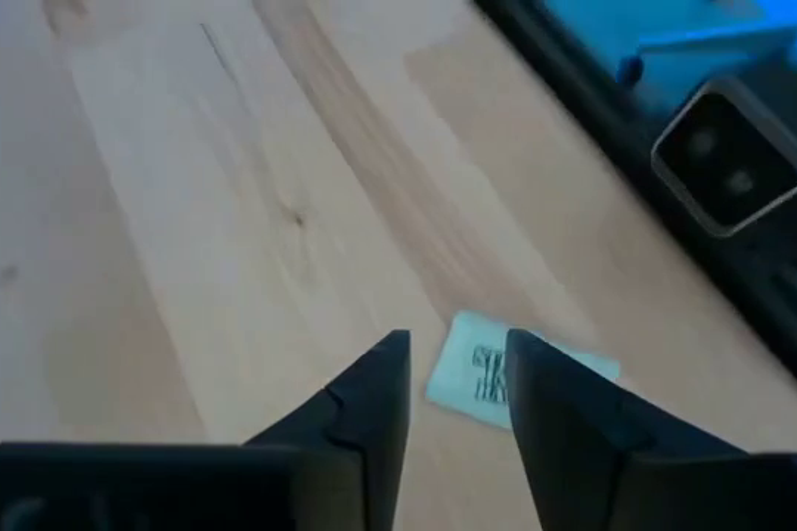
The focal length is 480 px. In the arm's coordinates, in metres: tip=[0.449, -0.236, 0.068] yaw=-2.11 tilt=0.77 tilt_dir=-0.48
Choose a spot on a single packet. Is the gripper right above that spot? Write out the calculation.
Single packet: at (459, 369)
Where the gripper would land: (446, 400)
Error right in the picture: about 0.006 m
Error up in the picture: about 0.010 m
Picture right, in the arm's axes = (cos(yaw), sin(yaw)) = (cos(-2.11), sin(-2.11)) = (-0.513, -0.858)
Picture up, in the arm's axes = (-sin(yaw), cos(yaw)) = (0.858, -0.513)
Move = error right * picture right + error up * picture up = 0.006 * (-0.513, -0.858) + 0.010 * (0.858, -0.513) = (0.006, -0.010) m
New position = tip + move = (0.449, -0.236) + (0.006, -0.010) = (0.455, -0.246) m
Length of the move = sqrt(0.006^2 + (-0.010)^2) = 0.012 m
Lined up (within 0.02 m)? 0.012 < 0.02, so yes
